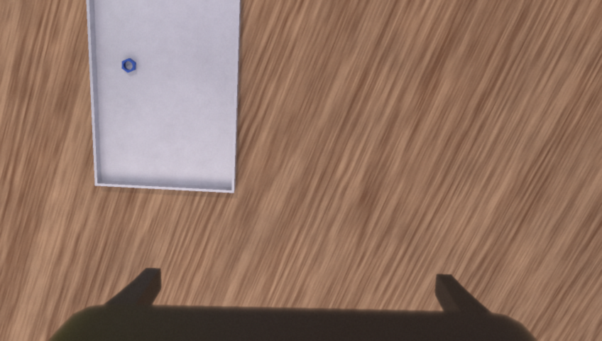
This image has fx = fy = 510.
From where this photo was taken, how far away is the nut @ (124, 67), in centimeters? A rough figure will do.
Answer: 40 centimeters
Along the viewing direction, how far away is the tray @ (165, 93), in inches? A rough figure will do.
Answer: 16 inches
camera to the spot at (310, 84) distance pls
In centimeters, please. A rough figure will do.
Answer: 41 centimeters
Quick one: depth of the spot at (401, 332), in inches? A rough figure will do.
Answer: 3 inches
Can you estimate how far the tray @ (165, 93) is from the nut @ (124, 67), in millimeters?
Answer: 36 millimeters
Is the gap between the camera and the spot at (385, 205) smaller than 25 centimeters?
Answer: No
